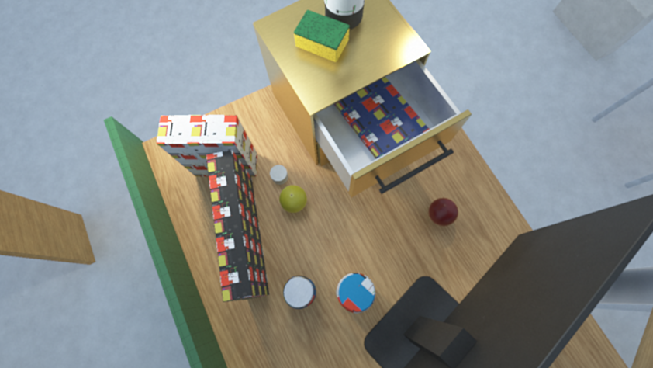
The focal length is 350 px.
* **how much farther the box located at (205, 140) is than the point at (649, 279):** 21.8 cm
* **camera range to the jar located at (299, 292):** 71.2 cm
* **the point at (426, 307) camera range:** 78.7 cm
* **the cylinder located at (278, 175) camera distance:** 86.2 cm
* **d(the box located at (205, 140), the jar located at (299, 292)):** 36.0 cm
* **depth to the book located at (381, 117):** 76.7 cm
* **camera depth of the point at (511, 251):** 71.2 cm
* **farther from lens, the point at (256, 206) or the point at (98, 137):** the point at (98, 137)
